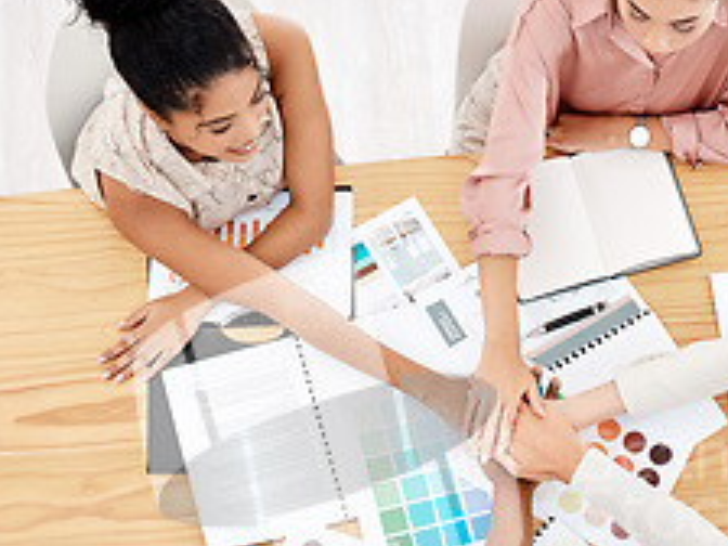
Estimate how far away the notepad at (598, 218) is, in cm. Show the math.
Opposite edges: (517, 279), (697, 233)
Real size parallel to the image plane ≈ 25.7 cm
Size in the image = √((697 - 517)² + (279 - 233)²) = 186 px
Focal length ≈ 1190 px
Distance from the camera = focal length · real size / size in the image = 1190 · 25.7 / 186 = 164.4 cm
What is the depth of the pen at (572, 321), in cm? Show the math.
Opposite edges: (529, 335), (607, 305)
Real size parallel to the image plane ≈ 11.6 cm
Size in the image = √((607 - 529)² + (335 - 305)²) = 84 px
Distance from the camera = focal length · real size / size in the image = 1190 · 11.6 / 84 = 164.3 cm
